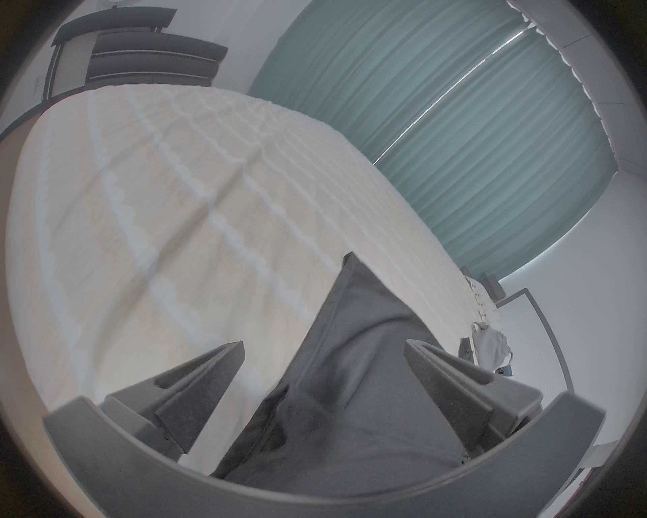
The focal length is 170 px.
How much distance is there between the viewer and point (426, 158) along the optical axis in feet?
3.923

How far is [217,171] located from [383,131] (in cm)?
156.6

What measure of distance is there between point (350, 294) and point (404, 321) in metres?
0.113

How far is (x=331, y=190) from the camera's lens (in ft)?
1.147

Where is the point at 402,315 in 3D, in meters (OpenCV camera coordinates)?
(0.121, 0.084, 0.244)

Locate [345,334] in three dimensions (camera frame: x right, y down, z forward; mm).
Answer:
(23, 75, 167)

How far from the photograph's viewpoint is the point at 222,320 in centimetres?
11.4

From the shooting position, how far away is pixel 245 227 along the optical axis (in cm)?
17.0

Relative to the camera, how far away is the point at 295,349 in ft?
0.448

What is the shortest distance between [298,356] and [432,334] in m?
0.281

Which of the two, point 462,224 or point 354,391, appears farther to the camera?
point 462,224

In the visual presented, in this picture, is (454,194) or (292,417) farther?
(454,194)

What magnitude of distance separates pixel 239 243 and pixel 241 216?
0.116 ft

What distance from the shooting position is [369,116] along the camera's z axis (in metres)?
1.201

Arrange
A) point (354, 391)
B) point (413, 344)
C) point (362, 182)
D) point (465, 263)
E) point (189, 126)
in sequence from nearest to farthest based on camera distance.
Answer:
point (413, 344)
point (354, 391)
point (189, 126)
point (362, 182)
point (465, 263)

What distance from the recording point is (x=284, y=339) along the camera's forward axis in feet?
0.447

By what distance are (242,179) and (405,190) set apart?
5.094 feet

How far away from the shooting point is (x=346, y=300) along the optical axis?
0.641 ft

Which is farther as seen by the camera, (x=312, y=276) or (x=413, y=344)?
(x=312, y=276)

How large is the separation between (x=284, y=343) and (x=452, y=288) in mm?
768

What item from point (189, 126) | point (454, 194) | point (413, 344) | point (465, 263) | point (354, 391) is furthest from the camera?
point (465, 263)

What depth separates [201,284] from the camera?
0.383ft

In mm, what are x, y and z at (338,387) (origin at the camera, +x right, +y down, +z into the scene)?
(14, 113, 133)
